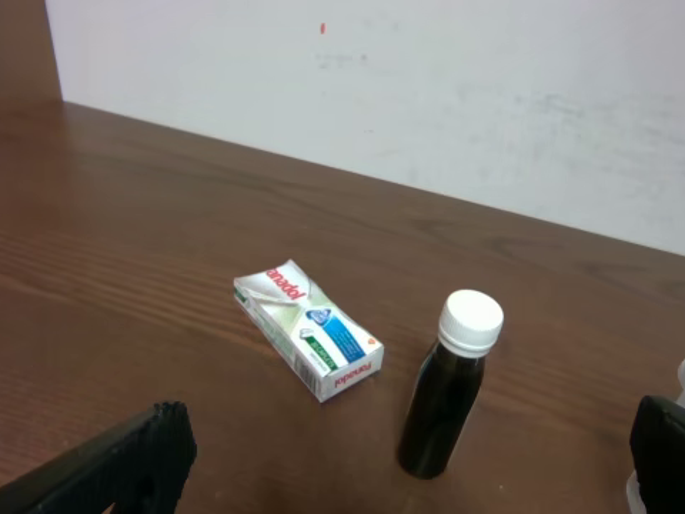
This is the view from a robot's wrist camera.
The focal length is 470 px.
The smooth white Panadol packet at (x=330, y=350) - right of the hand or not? No
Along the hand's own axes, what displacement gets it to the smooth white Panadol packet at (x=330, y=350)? Left 4.5cm, down 11.0cm, forward 16.8cm
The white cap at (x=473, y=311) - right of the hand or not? Yes
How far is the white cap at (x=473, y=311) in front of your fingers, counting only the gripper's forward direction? 11.8cm
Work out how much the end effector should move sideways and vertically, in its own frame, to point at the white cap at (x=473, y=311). Right 3.5cm, down 4.9cm
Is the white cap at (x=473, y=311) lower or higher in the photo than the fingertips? Higher
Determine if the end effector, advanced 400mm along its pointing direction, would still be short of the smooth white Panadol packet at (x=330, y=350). No
